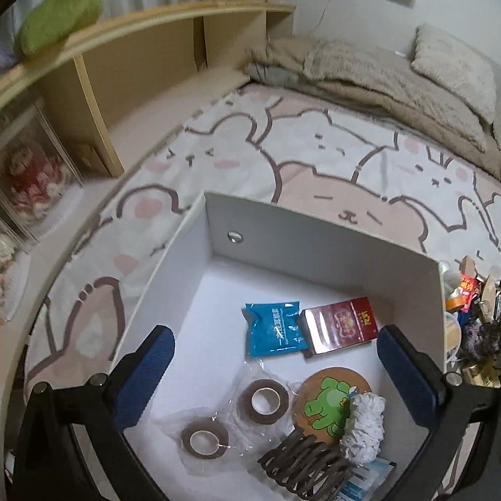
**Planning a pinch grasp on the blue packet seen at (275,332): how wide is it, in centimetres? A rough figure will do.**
6

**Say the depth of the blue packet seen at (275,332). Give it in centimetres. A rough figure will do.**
26

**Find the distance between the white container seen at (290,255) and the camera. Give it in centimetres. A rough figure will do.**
29

